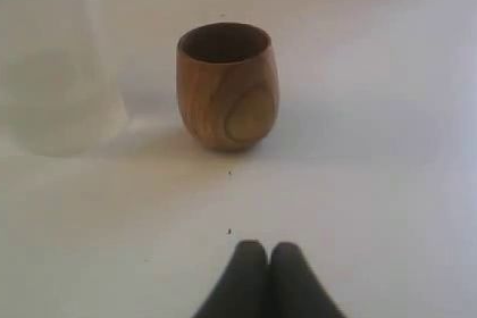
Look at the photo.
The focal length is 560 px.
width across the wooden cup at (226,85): 3.2 in
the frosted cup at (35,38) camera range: 15.6 in
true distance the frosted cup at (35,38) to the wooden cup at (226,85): 5.4 in
